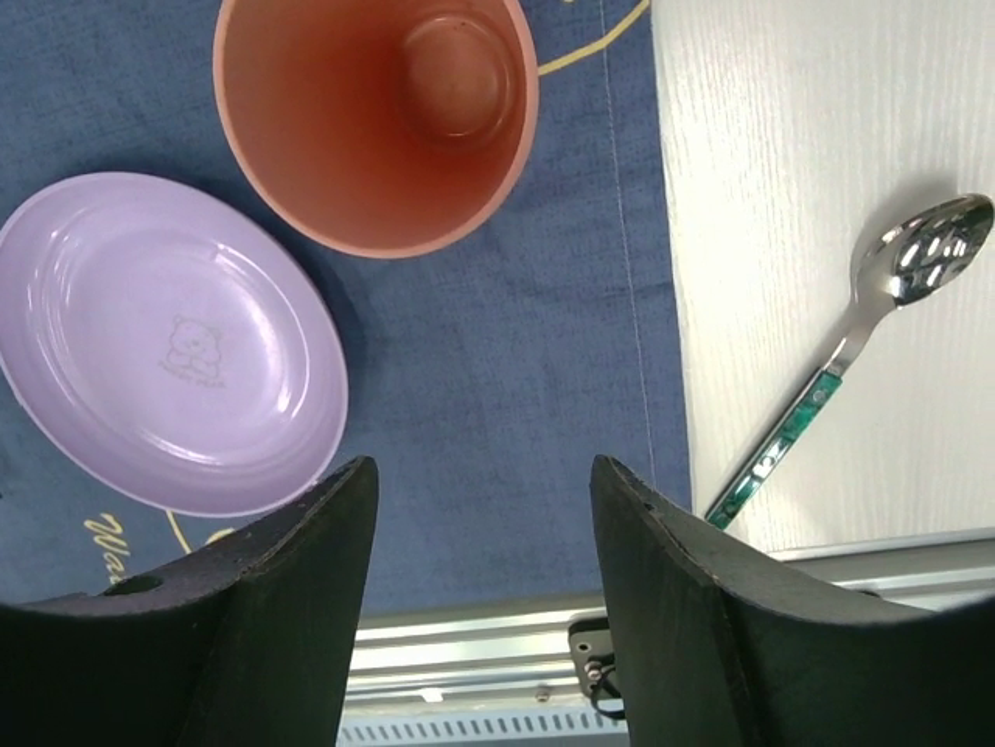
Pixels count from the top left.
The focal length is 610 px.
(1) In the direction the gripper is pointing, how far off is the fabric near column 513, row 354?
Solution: 13.9 cm
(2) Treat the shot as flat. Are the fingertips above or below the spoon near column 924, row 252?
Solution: below
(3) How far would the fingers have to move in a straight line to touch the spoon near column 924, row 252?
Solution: 23.6 cm
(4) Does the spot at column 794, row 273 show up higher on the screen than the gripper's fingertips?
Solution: yes
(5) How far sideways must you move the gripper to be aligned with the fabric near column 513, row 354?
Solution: right by 1.3 cm
